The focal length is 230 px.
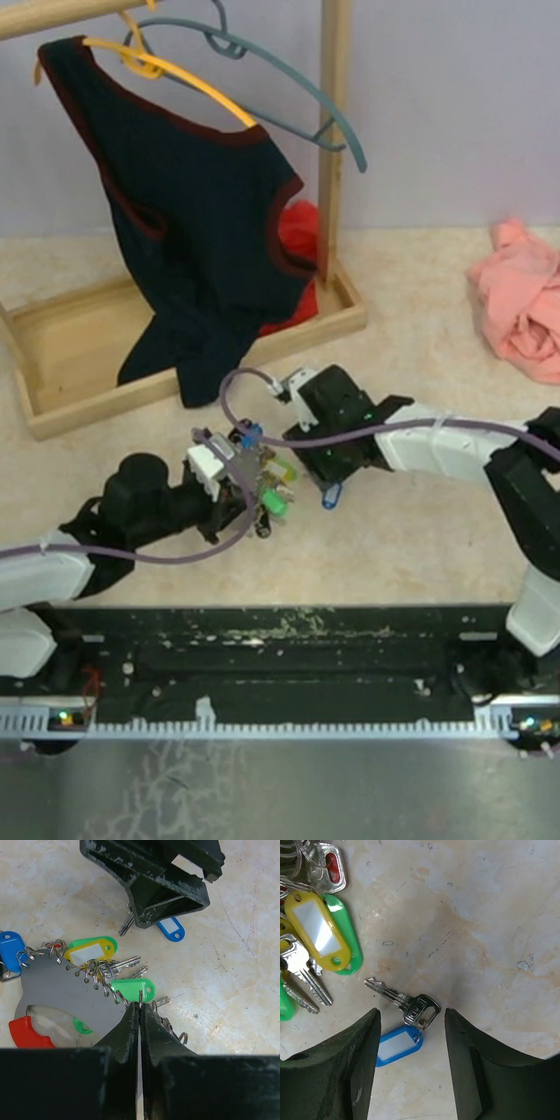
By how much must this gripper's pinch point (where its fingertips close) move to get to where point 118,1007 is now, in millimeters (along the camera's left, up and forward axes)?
(19, -4, 45)

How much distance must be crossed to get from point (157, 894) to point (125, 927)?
0.212 feet

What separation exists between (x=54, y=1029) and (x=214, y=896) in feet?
0.736

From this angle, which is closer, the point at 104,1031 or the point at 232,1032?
the point at 104,1031

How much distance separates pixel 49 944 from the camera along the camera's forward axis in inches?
8.65

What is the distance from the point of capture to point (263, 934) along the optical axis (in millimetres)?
257

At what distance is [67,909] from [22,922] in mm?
46

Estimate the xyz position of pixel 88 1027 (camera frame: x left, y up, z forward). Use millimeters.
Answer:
(45, -42, 199)

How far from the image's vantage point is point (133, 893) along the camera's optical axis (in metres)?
0.175

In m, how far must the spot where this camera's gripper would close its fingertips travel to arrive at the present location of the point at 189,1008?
0.083

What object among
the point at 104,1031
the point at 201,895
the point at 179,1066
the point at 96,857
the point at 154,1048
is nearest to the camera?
the point at 179,1066

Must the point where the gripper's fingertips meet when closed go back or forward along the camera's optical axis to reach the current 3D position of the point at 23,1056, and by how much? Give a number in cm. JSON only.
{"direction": "back", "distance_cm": 11.5}

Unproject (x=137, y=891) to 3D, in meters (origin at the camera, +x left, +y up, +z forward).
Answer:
(0.002, 0.069, 0.176)

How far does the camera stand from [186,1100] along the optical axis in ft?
0.098

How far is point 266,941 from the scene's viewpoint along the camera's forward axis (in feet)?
0.834

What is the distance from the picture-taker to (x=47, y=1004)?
19.9 cm

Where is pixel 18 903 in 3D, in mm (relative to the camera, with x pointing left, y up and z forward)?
(125, 79, 231)

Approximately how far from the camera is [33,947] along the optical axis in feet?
0.716

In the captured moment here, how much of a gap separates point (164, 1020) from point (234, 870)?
0.698ft

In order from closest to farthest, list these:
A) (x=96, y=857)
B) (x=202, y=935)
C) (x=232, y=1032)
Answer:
(x=96, y=857) < (x=232, y=1032) < (x=202, y=935)

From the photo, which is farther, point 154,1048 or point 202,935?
point 202,935

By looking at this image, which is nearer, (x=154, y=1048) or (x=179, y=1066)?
(x=179, y=1066)

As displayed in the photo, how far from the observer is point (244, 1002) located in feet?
0.745

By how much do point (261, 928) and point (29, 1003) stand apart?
0.257m

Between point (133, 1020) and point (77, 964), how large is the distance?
4.50 inches

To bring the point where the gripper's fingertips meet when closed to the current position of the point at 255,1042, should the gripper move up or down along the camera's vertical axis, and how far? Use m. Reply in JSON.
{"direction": "down", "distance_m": 0.040}

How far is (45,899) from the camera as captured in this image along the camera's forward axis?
9.32 inches
